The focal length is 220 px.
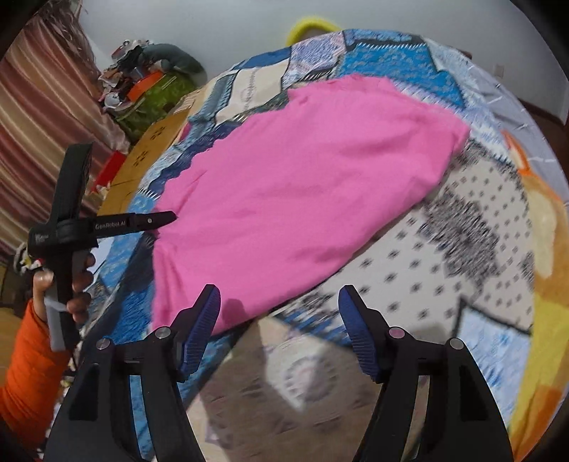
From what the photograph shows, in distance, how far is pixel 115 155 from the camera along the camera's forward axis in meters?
0.839

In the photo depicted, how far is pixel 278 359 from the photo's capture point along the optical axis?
0.121 meters

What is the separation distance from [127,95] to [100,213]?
1.032 metres

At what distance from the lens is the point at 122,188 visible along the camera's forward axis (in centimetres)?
61.3

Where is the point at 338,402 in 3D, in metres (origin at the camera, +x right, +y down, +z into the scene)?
(0.035, 0.095, 0.095)

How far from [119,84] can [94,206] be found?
40.01 inches

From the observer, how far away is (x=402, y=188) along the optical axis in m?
0.148

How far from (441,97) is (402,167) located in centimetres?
23.7

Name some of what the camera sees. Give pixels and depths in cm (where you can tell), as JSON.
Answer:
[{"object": "orange blanket", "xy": [544, 256]}, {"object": "striped curtain", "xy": [43, 107]}, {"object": "bedspread", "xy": [462, 249], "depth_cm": 13.3}, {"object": "garment", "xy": [302, 185], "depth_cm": 17.9}]

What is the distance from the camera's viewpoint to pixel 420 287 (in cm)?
12.4

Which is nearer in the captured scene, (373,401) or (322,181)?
(373,401)

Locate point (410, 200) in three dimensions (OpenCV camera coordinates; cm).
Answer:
(10.7, -2.9, 15.1)

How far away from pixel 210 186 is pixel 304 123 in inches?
4.87

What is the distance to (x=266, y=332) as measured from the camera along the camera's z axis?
0.442 ft

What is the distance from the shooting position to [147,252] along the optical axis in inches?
10.13

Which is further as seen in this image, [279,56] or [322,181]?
[279,56]

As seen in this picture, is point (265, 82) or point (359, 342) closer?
point (359, 342)

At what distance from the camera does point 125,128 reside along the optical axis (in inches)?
51.55
